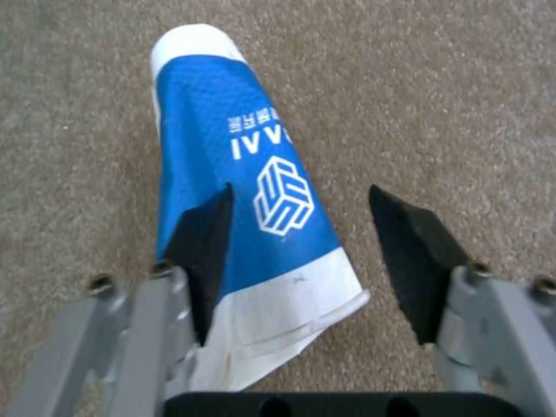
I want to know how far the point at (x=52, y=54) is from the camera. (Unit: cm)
18.7 cm
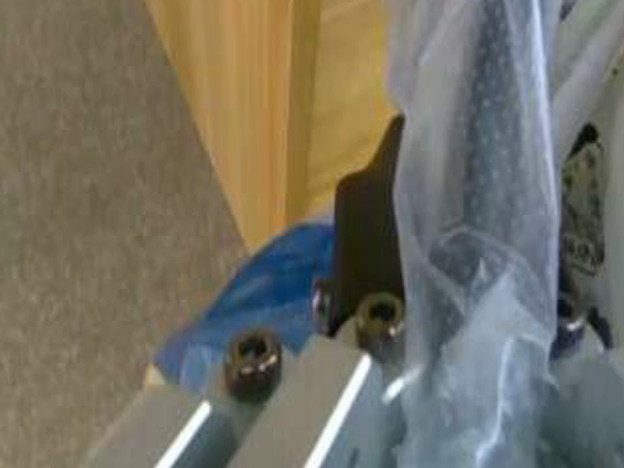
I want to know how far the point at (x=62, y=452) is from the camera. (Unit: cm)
45.4 cm
